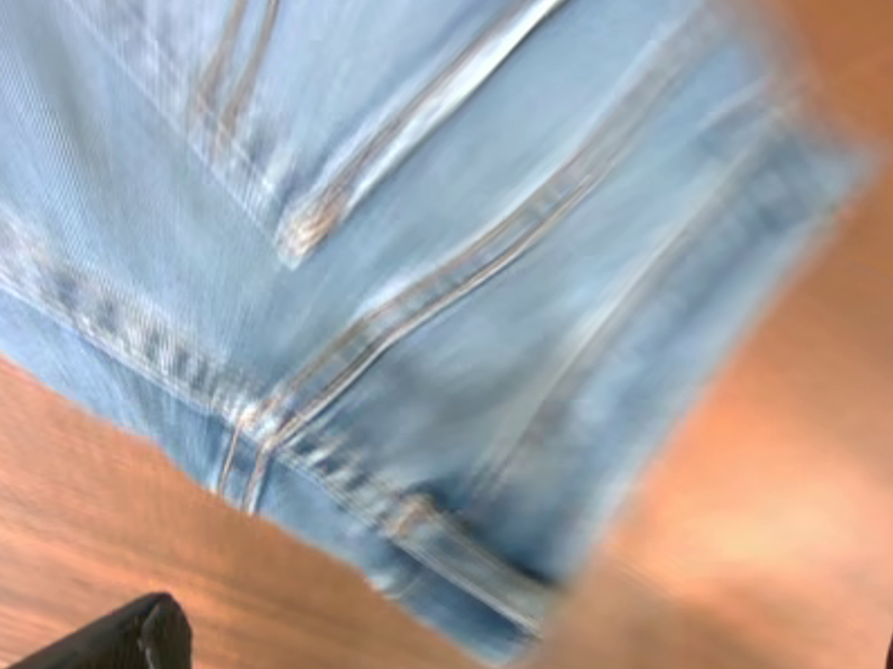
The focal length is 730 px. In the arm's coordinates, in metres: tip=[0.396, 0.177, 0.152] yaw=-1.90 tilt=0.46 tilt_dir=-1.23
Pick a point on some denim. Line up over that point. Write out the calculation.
Denim: pixel (375, 218)
Where the gripper would land: (398, 437)
Offset right in the image ≈ -0.003 m
Offset up in the image ≈ 0.056 m
Image right, in the arm's axes = (cos(yaw), sin(yaw)) = (cos(-1.90), sin(-1.90)) = (-0.323, -0.946)
Image up, in the arm's axes = (-sin(yaw), cos(yaw)) = (0.946, -0.323)
Move = offset right * image right + offset up * image up = -0.003 * (-0.323, -0.946) + 0.056 * (0.946, -0.323) = (0.054, -0.015) m
Goal = tip + move = (0.396, 0.177) + (0.054, -0.015) = (0.450, 0.162) m
Length of the move = sqrt(0.054^2 + (-0.015)^2) = 0.056 m
Lined up before the move (within 0.02 m)? 0.056 >= 0.02, so no
